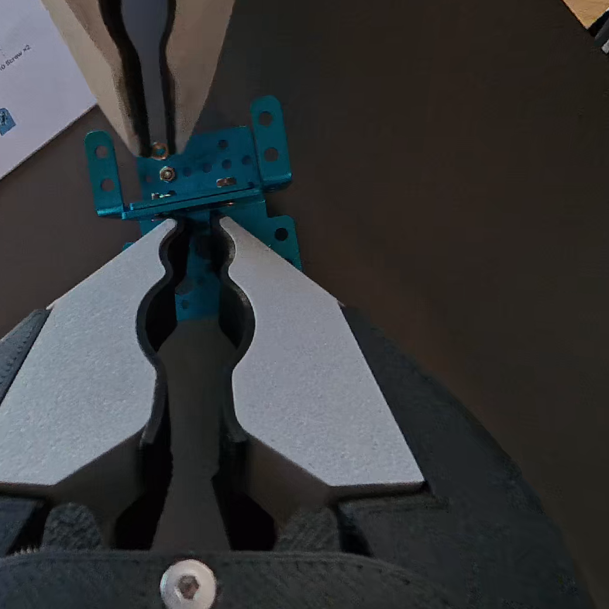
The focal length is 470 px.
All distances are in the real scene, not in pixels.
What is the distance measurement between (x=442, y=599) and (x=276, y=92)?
6.24 inches

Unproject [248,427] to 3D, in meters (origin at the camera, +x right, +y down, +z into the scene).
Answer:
(-0.010, 0.018, 0.073)

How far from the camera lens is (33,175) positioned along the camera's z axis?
6.60 inches

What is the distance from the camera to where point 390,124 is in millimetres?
166

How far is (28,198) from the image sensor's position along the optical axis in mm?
167

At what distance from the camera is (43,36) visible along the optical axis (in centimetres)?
17.5

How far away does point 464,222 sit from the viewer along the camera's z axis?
161mm

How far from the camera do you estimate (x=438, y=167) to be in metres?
0.163

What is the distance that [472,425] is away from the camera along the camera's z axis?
8.1cm

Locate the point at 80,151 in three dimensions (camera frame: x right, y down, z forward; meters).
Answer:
(-0.090, -0.062, 0.169)

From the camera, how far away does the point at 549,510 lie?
150 millimetres

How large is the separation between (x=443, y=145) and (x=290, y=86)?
0.186ft

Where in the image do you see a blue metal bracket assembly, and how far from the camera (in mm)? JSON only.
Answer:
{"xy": [203, 181], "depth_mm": 131}

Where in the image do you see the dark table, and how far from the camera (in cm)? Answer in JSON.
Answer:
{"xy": [432, 247], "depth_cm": 16.0}
